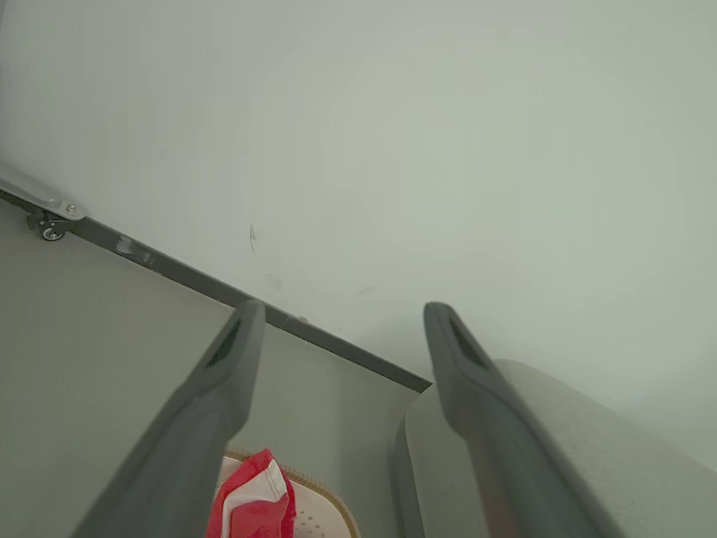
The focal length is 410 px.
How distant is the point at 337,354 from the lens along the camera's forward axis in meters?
1.017

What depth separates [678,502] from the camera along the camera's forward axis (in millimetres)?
615

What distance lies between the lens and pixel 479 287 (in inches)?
36.34

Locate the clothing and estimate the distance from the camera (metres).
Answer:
[253, 517], 0.418 metres

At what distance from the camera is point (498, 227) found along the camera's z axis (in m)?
0.841

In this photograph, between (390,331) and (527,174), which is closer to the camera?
(527,174)

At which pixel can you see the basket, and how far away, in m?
(319, 517), 0.524 m

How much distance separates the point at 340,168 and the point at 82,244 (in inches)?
20.76

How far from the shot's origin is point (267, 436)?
2.370 feet

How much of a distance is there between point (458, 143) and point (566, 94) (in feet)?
0.639

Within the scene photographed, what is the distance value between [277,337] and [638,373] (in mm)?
975

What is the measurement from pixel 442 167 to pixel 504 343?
49.4cm

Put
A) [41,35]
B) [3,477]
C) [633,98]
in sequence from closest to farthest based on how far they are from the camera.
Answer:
[3,477] < [41,35] < [633,98]

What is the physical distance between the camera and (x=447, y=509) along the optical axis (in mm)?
605

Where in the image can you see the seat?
[567, 458]

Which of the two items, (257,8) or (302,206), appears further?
(302,206)

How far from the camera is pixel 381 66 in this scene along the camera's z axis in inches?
26.70

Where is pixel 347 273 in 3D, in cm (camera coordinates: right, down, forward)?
(-2.4, 1.1, 89.5)

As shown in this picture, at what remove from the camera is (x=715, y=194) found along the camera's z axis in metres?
0.797

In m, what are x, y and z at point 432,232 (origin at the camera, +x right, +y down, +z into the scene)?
(0.153, -0.074, 0.846)
